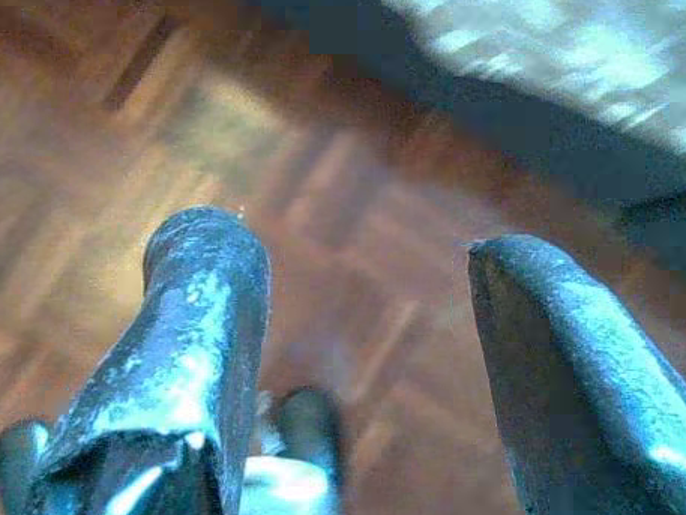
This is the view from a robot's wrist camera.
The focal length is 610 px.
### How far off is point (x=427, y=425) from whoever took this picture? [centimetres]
65.7

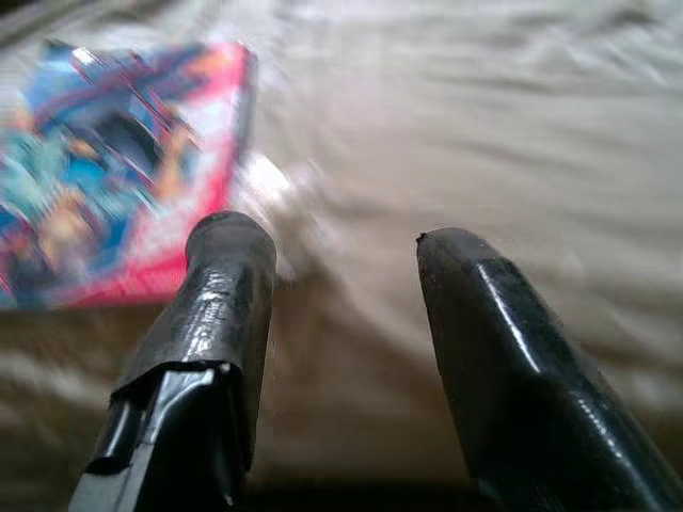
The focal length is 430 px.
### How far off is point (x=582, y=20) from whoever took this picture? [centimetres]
34.9

